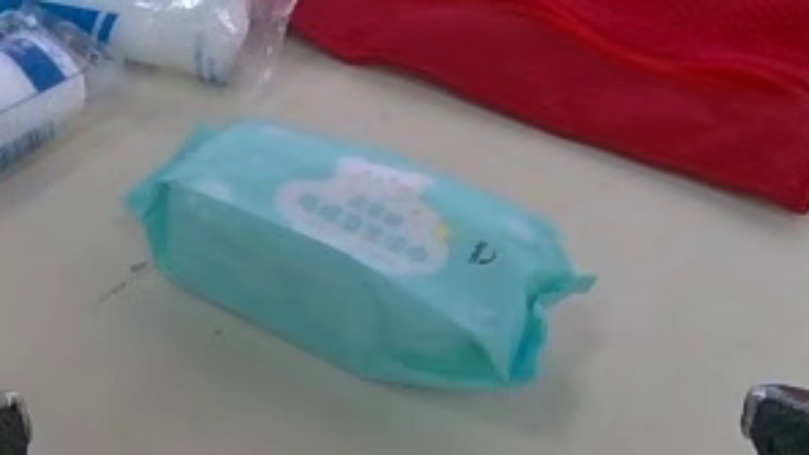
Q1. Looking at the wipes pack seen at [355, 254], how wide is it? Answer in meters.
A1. Around 0.050 m across.

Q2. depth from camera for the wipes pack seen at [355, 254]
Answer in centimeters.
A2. Approximately 22.9 cm.

